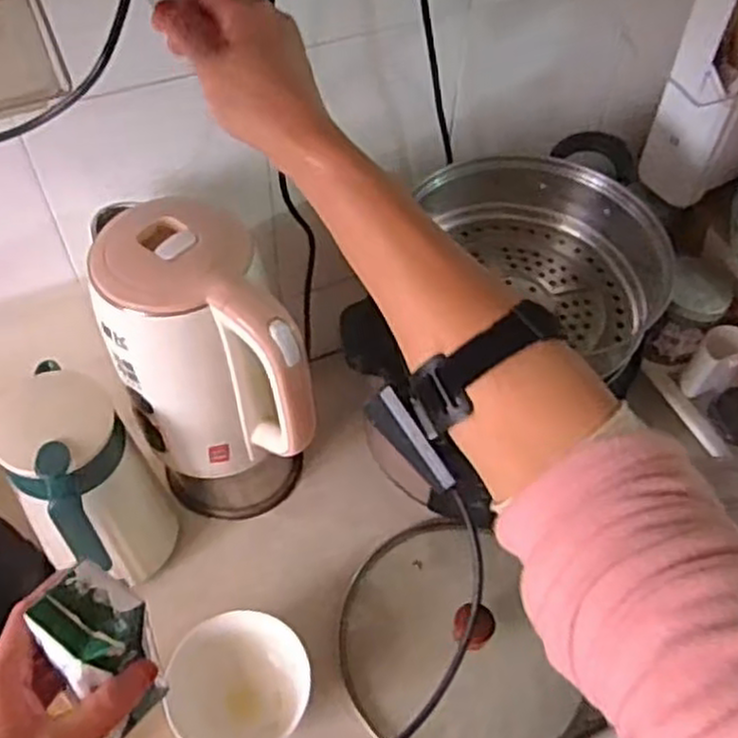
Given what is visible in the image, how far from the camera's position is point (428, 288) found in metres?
0.385

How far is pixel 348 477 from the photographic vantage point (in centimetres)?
89.6

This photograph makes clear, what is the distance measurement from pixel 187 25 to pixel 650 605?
14.80 inches

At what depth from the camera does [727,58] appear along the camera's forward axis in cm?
78.7

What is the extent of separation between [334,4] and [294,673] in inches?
23.08

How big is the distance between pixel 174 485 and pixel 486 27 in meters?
0.554

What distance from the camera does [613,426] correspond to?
0.349 meters

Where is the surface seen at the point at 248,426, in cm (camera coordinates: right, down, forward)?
(-11.2, 5.5, 70.5)

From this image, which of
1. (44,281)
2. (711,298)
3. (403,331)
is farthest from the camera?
(711,298)

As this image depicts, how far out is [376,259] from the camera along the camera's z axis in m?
0.398

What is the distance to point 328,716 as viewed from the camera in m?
0.717

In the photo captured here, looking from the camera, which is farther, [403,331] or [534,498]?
[403,331]

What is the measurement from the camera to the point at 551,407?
357 millimetres

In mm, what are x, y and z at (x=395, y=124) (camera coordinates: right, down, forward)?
(26, -238, 745)

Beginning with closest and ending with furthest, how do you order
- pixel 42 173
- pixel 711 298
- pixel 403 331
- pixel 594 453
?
pixel 594 453 → pixel 403 331 → pixel 42 173 → pixel 711 298

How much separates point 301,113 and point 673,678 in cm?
31.0

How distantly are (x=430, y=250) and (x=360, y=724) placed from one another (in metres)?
0.516

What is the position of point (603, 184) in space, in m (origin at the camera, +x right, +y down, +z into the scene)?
(0.216, -0.170, 0.706)

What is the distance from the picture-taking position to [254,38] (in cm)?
40.0

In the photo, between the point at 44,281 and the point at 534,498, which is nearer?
the point at 534,498

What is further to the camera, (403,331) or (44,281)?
(44,281)

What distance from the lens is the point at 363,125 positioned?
71.8cm

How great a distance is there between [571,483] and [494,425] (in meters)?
0.047
